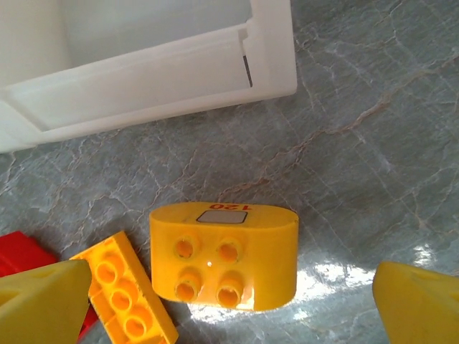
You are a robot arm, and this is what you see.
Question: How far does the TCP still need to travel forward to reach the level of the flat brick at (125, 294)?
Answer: 1.2 in

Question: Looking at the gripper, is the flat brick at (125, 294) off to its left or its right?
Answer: left

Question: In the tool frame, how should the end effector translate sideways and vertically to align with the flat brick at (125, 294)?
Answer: 2.1 in left, 1.8 in down

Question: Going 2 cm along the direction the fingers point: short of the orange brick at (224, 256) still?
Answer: no

